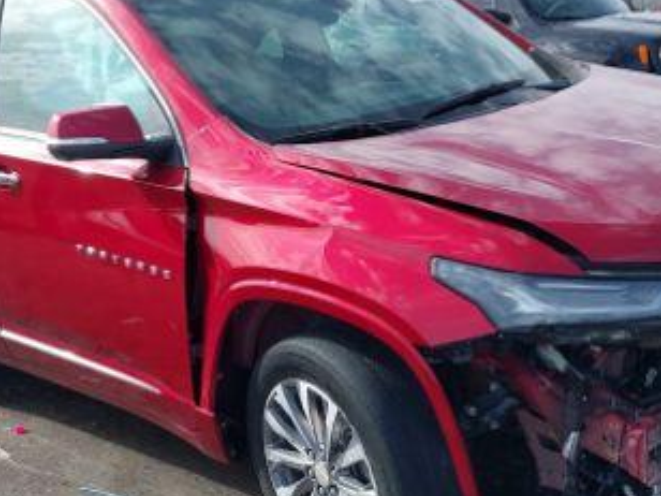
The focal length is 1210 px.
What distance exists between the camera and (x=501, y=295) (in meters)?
3.07

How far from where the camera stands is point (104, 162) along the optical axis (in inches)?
160

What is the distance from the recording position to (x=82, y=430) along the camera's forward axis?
5141 millimetres

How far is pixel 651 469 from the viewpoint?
315cm

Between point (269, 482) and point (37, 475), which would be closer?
point (269, 482)

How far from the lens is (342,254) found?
10.9 feet

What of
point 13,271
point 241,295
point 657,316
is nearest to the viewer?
point 657,316

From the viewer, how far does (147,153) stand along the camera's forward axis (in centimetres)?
378

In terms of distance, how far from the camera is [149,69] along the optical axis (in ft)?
13.0

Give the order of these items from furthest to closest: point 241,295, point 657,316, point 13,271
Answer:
point 13,271, point 241,295, point 657,316

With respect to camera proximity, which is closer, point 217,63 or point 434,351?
point 434,351

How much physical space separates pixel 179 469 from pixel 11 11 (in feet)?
6.05

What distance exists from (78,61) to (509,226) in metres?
1.85

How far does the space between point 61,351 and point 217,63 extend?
4.11 ft

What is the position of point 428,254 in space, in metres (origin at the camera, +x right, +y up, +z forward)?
(0.25, -0.02, 3.17)

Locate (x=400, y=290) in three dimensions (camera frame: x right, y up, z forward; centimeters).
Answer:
(18, -11, 317)

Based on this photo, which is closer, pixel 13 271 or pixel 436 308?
pixel 436 308

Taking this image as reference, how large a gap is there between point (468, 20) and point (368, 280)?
200 centimetres

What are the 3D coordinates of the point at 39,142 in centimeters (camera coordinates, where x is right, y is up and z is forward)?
(-103, 37, 432)

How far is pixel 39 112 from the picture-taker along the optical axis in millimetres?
4388

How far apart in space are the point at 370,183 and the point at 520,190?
1.37 feet

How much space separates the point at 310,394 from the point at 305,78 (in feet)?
3.65

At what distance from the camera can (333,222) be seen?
336cm
